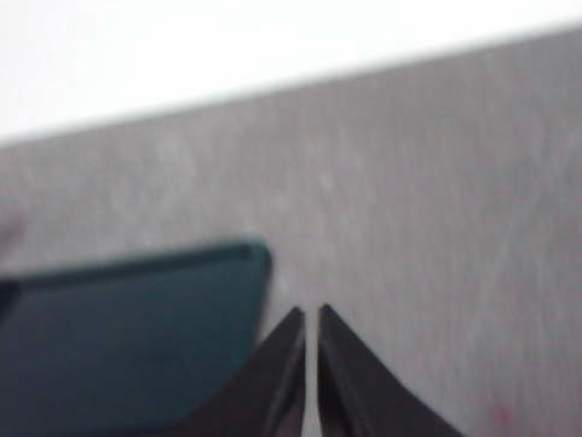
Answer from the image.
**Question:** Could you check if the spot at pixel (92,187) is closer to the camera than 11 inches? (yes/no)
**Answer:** no

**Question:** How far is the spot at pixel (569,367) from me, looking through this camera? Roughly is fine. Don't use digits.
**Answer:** eleven inches

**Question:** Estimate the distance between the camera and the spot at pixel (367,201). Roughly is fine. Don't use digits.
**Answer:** eighteen inches

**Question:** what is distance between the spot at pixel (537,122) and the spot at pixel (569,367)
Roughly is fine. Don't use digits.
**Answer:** eleven inches

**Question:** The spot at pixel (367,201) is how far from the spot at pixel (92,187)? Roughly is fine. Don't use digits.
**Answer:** thirteen inches

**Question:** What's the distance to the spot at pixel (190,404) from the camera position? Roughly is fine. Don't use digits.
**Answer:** twelve inches

